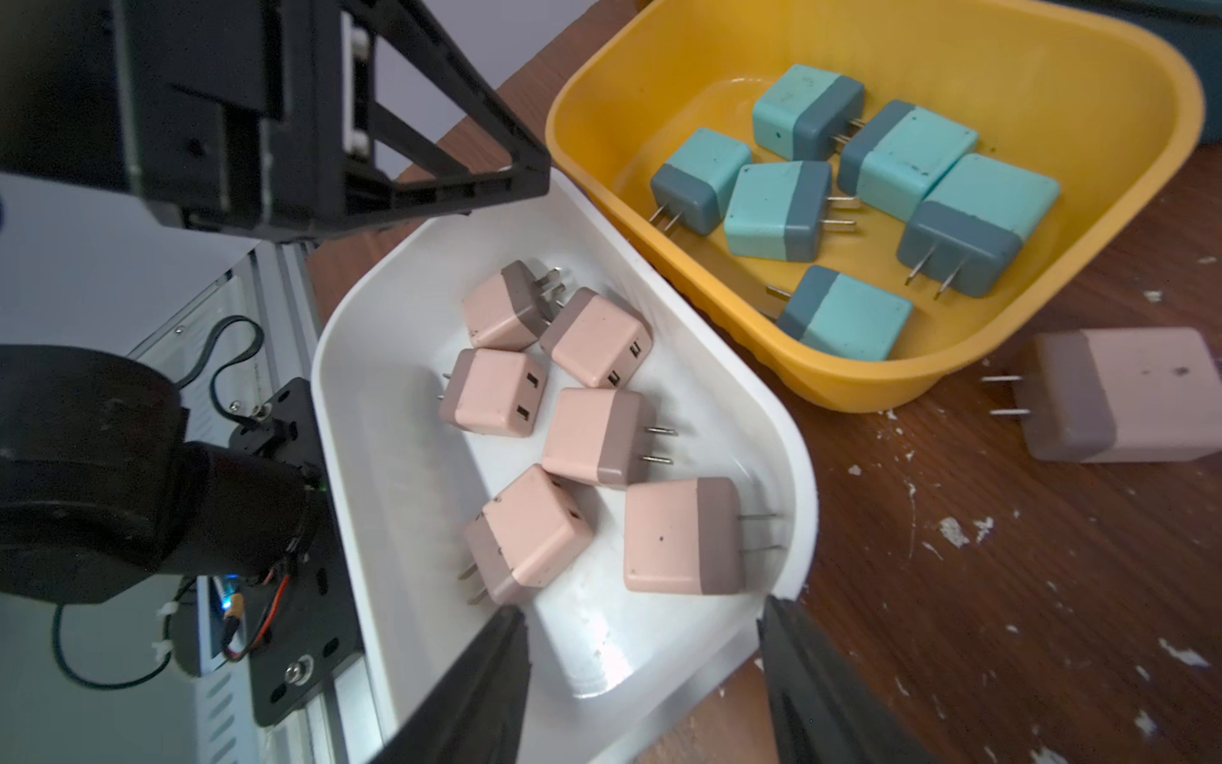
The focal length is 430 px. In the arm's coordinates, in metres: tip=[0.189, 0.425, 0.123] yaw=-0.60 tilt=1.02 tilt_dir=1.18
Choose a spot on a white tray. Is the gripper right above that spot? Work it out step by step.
White tray: at (630, 656)
Spot straight below the gripper: (707, 638)
Error right in the picture ≈ -0.035 m
Error up in the picture ≈ -0.007 m
Picture right, in the arm's axes = (cos(yaw), sin(yaw)) = (cos(-0.60), sin(-0.60)) = (0.825, -0.565)
Picture up, in the arm's axes = (-sin(yaw), cos(yaw)) = (0.565, 0.825)
Move = error right × picture right + error up × picture up = -0.035 × (0.825, -0.565) + (-0.007) × (0.565, 0.825) = (-0.033, 0.014) m
Target = tip + move = (0.189, 0.425) + (-0.033, 0.014) = (0.156, 0.439) m
Distance to move = √((-0.033)² + 0.014²) = 0.036 m
Lined up (within 0.02 m)? 0.036 ≥ 0.02, so no
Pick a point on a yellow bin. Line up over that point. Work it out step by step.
Yellow bin: at (1075, 93)
Spot straight below the gripper: (707, 638)
Error right in the picture ≈ 0.166 m
Error up in the picture ≈ 0.172 m
Picture right, in the arm's axes = (cos(yaw), sin(yaw)) = (cos(-0.60), sin(-0.60)) = (0.825, -0.565)
Picture up, in the arm's axes = (-sin(yaw), cos(yaw)) = (0.565, 0.825)
Move = error right × picture right + error up × picture up = 0.166 × (0.825, -0.565) + 0.172 × (0.565, 0.825) = (0.234, 0.048) m
Target = tip + move = (0.189, 0.425) + (0.234, 0.048) = (0.423, 0.473) m
Distance to move = √(0.234² + 0.048²) = 0.239 m
Lined up before moving (within 0.02 m)? 0.239 ≥ 0.02, so no
